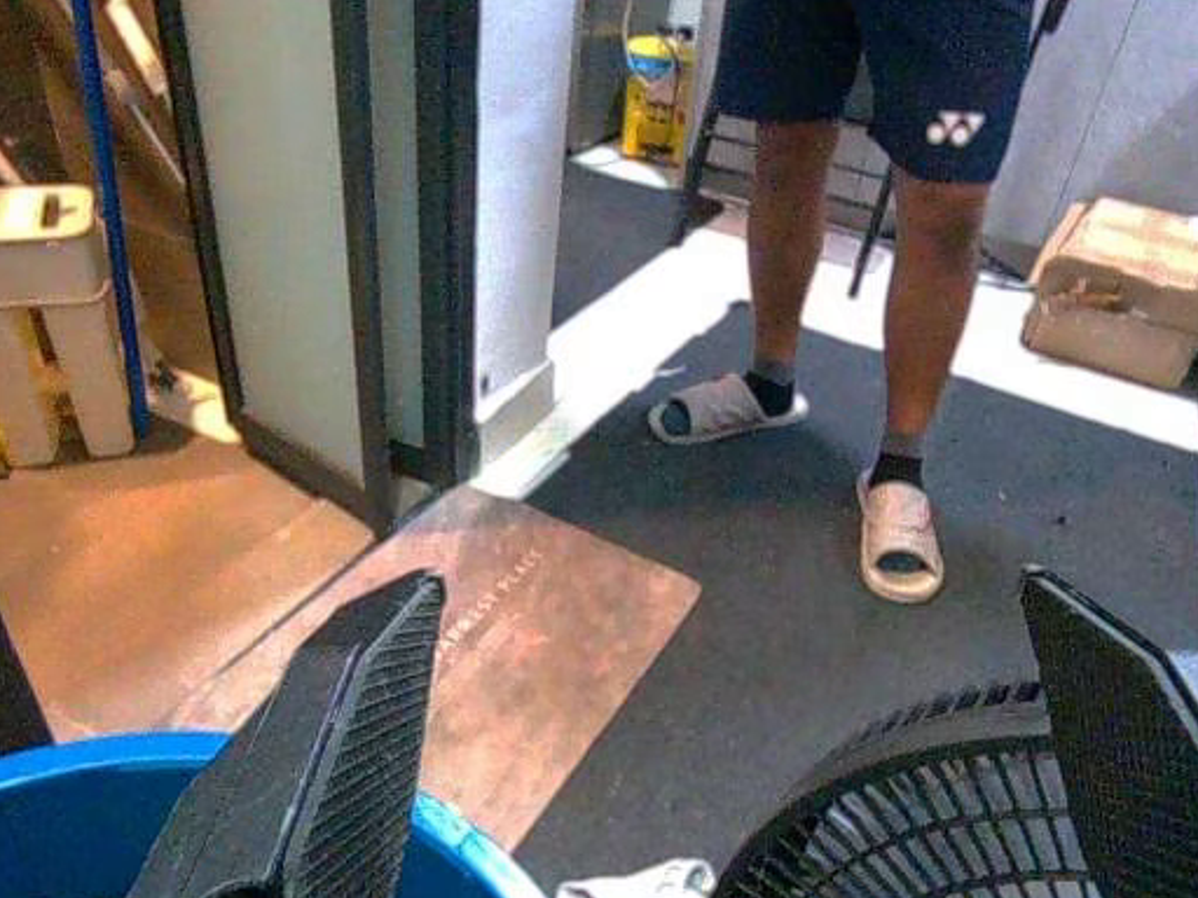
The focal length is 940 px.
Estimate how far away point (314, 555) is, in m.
1.109
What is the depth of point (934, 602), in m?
1.155
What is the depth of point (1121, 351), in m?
1.604
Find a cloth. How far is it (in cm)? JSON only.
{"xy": [941, 17], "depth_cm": 95.6}
